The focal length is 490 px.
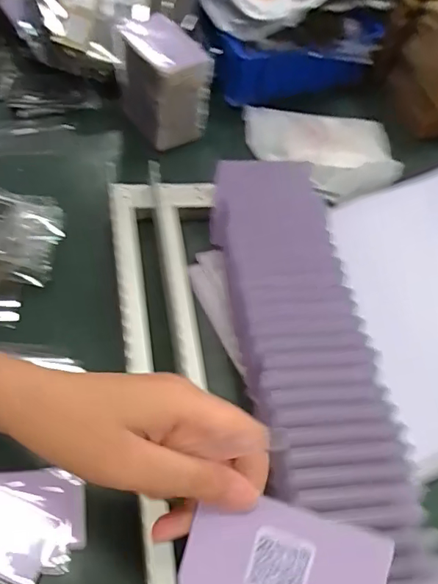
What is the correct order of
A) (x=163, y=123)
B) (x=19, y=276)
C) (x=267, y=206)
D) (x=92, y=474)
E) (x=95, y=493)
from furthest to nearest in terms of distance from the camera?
1. (x=163, y=123)
2. (x=267, y=206)
3. (x=19, y=276)
4. (x=95, y=493)
5. (x=92, y=474)

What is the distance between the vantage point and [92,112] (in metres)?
0.593

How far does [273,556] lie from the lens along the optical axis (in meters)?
0.214

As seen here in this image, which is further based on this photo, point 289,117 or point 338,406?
point 289,117

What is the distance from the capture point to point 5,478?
0.332 meters

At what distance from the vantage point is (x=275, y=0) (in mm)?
635

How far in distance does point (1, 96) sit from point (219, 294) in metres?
0.355

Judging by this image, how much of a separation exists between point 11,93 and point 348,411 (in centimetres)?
51.2

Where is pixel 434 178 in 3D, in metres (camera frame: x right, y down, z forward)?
(0.205, -0.103, 0.537)

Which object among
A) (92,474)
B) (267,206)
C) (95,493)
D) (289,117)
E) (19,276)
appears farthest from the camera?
(289,117)

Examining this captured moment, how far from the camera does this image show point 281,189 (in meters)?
0.464

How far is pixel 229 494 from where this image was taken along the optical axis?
0.216 meters

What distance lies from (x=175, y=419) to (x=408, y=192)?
39.8 cm

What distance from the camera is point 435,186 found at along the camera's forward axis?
0.528 metres

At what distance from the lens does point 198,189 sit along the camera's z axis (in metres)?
0.530

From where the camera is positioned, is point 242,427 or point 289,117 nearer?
point 242,427

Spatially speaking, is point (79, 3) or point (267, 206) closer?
point (267, 206)

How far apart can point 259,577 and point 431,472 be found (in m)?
0.245

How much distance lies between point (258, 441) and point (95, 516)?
7.68 inches

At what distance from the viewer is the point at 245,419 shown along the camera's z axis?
22.6 cm

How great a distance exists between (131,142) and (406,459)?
42.5 centimetres

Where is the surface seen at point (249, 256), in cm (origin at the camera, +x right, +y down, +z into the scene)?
(2.7, -2.9, 49.1)

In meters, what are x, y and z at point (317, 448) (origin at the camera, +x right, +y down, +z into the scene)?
(0.080, 0.132, 0.406)
